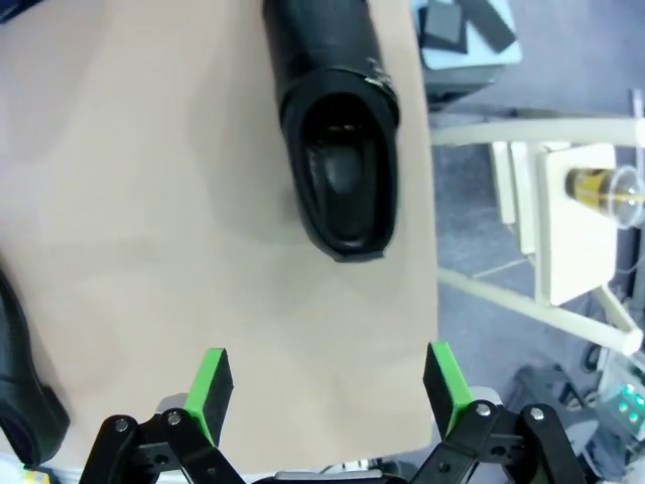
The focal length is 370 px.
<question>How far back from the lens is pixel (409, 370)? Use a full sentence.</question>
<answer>Pixel (409, 370) appears at a camera distance of 38.1 centimetres.</answer>
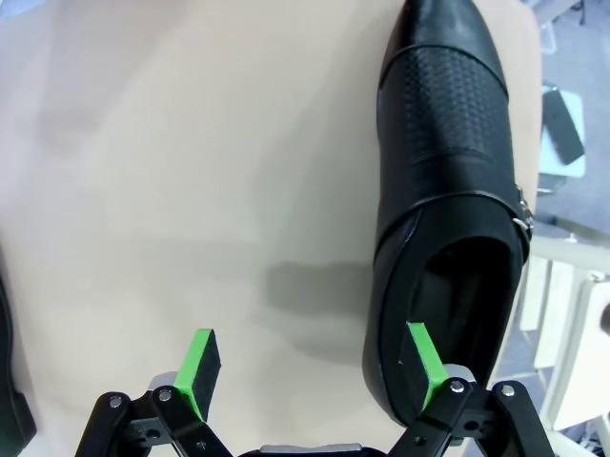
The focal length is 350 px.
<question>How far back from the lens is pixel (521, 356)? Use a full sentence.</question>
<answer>Pixel (521, 356) appears at a camera distance of 113.6 centimetres.</answer>
